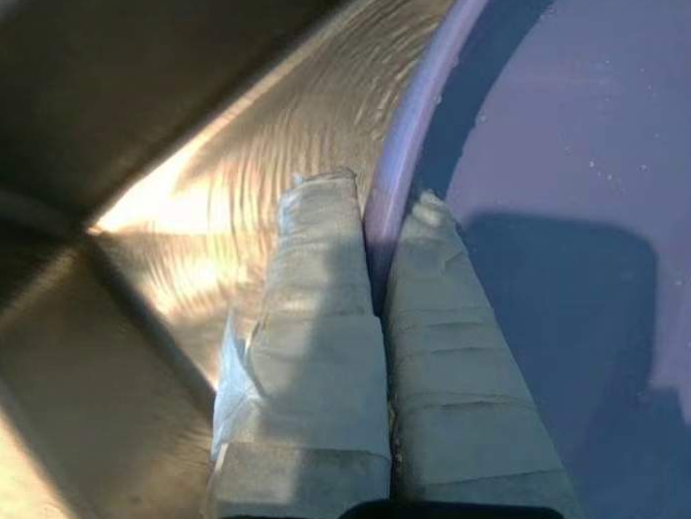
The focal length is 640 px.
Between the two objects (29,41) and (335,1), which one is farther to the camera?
(335,1)

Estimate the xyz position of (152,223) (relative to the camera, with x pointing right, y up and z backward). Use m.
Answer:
(-0.139, 0.026, -0.449)

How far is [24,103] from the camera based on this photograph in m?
0.316

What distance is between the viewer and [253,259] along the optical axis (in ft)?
1.466

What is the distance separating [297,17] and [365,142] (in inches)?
3.85

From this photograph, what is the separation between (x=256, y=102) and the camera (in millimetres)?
458

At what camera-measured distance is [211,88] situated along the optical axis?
432 mm

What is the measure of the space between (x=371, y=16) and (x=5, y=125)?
0.859 ft

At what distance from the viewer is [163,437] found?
14.29 inches

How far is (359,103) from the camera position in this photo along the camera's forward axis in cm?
45.1

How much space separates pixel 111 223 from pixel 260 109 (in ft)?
0.443

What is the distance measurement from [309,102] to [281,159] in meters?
0.045

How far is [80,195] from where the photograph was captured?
0.419 meters

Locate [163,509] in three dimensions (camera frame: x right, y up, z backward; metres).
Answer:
(-0.092, -0.125, -0.322)

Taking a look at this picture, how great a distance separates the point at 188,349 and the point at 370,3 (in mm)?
279

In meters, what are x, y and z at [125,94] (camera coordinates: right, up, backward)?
(-0.131, 0.098, -0.369)

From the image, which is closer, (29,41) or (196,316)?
(29,41)

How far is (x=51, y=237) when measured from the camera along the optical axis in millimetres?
406

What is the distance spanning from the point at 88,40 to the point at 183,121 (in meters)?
0.128

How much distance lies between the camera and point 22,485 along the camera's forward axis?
0.250 meters
